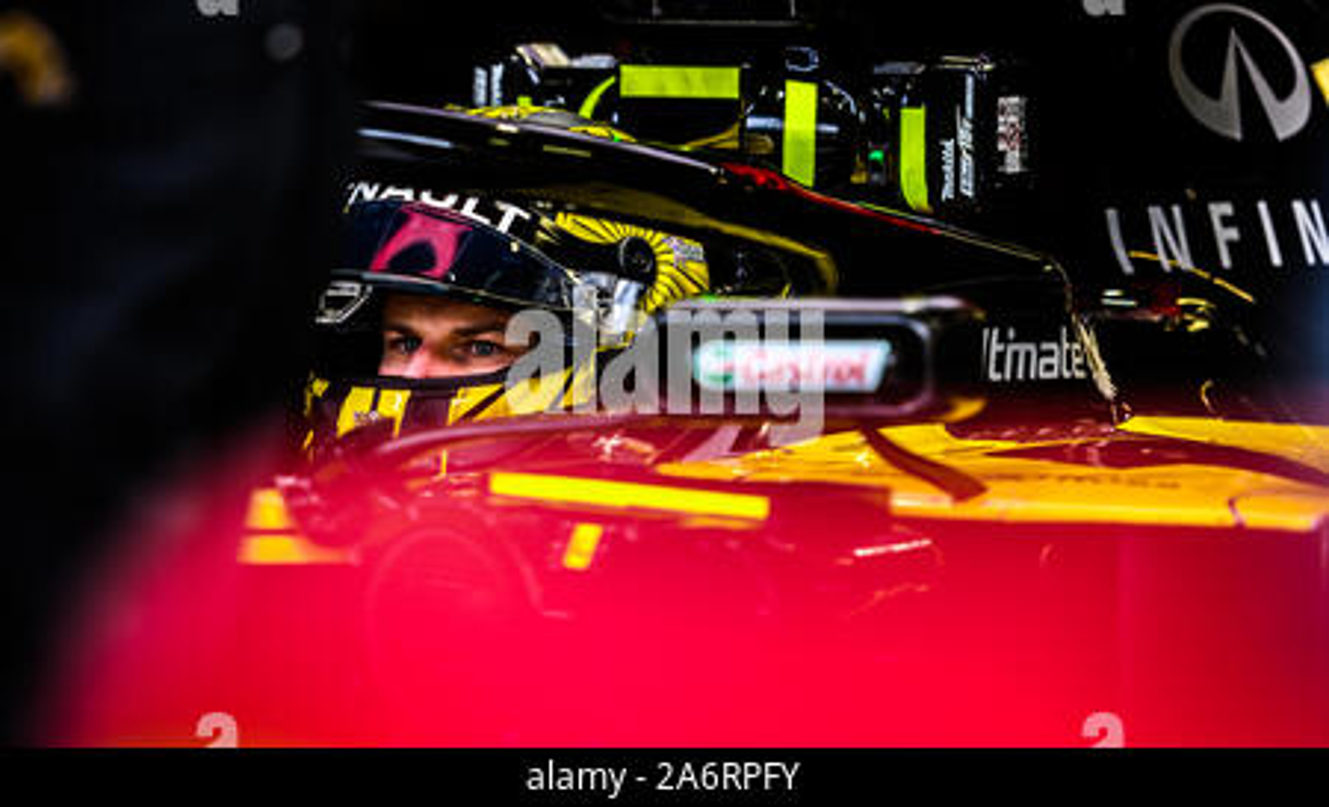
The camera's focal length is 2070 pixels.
[request] the camera and the driver's helmet at (491, 279) more than 1300 mm apart?
[reply] yes
[request] How much more distant from the viewpoint is the sponsor decal at (792, 365) than the surface at (240, 229)? Reply in plain English.
[reply] Around 171 mm deeper.
[request] How far from the camera would you say the surface at (852, 264) is? Reply in plain English.
[reply] It's roughly 1479 mm from the lens.
[request] Distance of the surface at (1, 403) from the lens? Reply in plain English.
[reply] 945 mm or so.
